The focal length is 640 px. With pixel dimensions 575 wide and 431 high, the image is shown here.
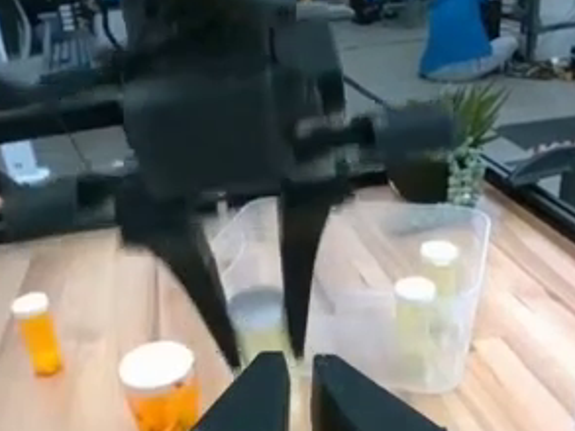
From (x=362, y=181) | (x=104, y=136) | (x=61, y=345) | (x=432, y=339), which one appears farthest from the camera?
(x=104, y=136)

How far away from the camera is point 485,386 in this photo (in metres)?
0.427

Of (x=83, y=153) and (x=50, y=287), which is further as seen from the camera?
(x=83, y=153)

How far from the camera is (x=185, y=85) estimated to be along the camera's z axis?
0.645 ft

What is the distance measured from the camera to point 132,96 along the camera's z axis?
20.0cm

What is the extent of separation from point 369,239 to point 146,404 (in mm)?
285

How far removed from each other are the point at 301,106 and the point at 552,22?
517.8 centimetres

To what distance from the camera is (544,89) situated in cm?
430.1

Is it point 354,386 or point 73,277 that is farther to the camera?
point 73,277

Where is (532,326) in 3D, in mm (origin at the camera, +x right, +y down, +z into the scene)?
(185, 85, 488)

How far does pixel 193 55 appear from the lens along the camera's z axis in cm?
20.0

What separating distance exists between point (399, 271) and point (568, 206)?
197 mm

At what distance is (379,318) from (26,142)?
82.3 centimetres

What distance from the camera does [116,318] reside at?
536mm

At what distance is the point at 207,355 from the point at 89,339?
0.350 feet

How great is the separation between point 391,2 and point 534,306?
4971mm

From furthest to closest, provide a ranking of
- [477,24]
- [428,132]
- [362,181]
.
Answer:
[477,24] → [362,181] → [428,132]

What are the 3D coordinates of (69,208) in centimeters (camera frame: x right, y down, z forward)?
(-8.4, -0.3, 24.0)

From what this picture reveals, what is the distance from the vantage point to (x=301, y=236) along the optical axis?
10.16 inches

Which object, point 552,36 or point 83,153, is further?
point 552,36

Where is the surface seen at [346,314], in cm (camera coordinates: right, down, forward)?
(3.8, 6.5, 41.5)

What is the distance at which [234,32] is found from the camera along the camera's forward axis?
0.201 m

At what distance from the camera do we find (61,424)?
41.4cm
